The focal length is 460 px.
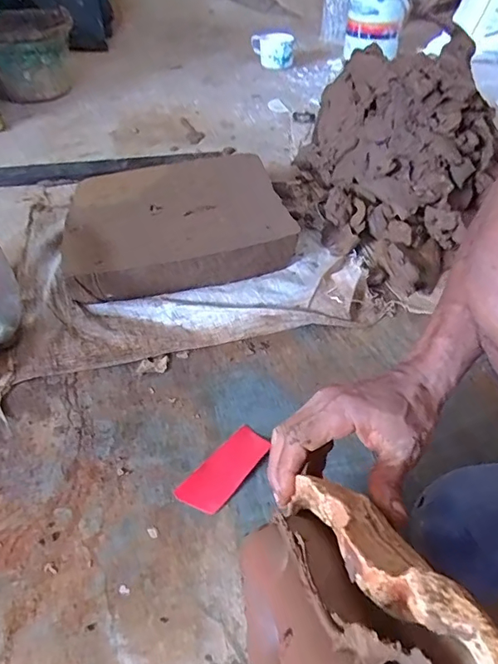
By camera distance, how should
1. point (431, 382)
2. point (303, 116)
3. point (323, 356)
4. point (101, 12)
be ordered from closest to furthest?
point (431, 382), point (323, 356), point (303, 116), point (101, 12)

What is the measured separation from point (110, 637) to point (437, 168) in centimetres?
73.2

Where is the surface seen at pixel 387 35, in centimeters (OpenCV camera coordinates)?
(40.5, -87.0, 135.3)

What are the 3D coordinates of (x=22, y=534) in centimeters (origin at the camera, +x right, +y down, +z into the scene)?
(-22.0, 19.8, 44.9)

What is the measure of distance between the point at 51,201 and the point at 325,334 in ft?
1.922

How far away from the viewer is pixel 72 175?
896 mm

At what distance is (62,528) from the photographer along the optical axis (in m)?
0.456

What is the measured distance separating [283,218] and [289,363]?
0.238 meters

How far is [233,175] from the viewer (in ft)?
2.588

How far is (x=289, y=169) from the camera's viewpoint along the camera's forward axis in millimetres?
937

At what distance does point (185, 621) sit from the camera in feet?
1.328

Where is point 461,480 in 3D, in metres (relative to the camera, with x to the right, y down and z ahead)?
(0.208, 0.146, 0.452)

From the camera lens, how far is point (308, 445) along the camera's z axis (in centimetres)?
34.4

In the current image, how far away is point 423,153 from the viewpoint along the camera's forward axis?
0.715 m

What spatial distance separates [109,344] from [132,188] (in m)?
0.294

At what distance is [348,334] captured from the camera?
2.107 feet

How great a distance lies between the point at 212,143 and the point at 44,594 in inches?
34.64

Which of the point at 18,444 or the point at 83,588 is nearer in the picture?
the point at 83,588

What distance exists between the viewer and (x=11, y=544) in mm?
444

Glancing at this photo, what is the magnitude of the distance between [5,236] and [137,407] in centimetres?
46.7

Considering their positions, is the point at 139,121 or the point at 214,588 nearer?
the point at 214,588

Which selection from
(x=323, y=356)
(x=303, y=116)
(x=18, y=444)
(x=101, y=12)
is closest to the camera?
(x=18, y=444)

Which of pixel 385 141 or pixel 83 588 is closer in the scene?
pixel 83 588
